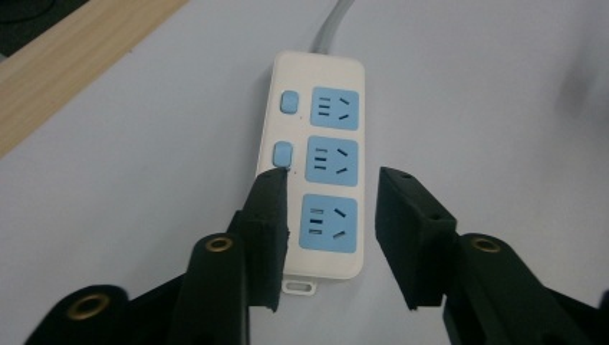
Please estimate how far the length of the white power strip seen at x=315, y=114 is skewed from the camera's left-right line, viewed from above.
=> 86 degrees
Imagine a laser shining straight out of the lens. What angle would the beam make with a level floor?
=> 67 degrees
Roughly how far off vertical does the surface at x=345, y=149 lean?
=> 89 degrees
